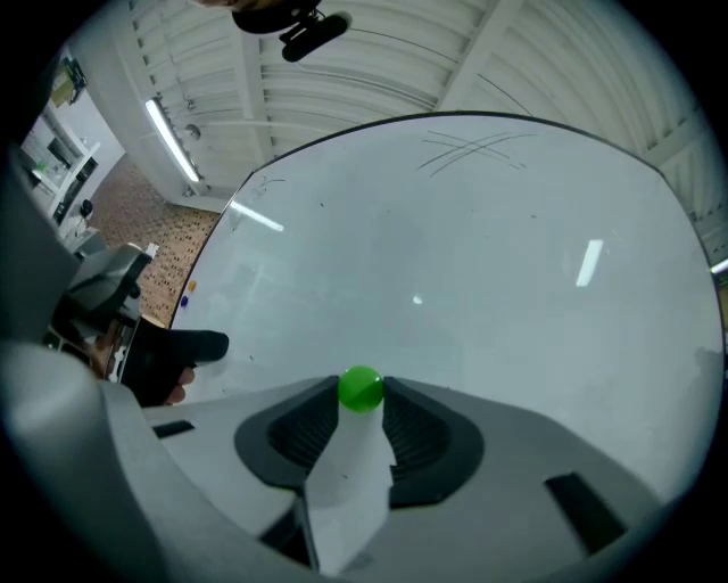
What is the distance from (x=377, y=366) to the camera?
124 mm

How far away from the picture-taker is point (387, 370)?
0.393ft

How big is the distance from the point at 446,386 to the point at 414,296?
0.070 meters

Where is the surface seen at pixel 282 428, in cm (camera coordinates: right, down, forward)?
(-3.1, 5.4, 5.3)

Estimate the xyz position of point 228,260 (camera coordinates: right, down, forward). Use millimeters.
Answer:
(-258, -58, 277)

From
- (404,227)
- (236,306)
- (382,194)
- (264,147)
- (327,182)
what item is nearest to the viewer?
(404,227)

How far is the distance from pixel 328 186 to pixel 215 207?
10.918 feet

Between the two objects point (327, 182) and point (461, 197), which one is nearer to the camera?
point (461, 197)

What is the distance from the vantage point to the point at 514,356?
3.64 inches

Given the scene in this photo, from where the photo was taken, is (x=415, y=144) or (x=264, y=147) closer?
(x=415, y=144)

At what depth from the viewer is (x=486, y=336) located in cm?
10.5

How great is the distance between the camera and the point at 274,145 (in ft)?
4.945

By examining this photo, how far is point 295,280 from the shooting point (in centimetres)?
18.5

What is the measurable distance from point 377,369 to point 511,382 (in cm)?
9.7

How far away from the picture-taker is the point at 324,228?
0.201m

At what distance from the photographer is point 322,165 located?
0.280m

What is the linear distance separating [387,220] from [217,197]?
368.0 cm

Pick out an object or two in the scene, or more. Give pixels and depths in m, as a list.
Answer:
- small round green magnet [362,388]: 0.105 m
